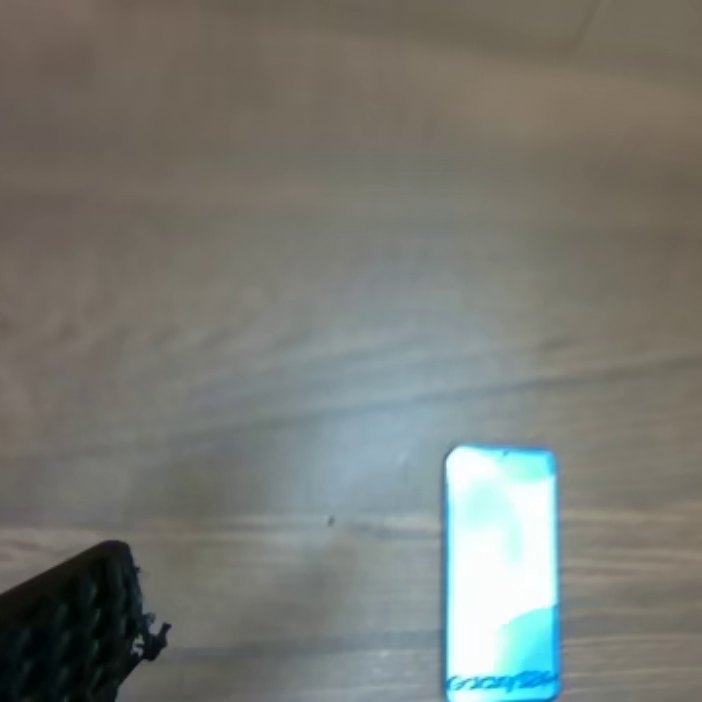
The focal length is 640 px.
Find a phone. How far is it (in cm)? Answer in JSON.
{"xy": [500, 529], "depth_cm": 43.4}
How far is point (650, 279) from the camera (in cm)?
52.7
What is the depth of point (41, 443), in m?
0.383
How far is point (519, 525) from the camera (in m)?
0.437
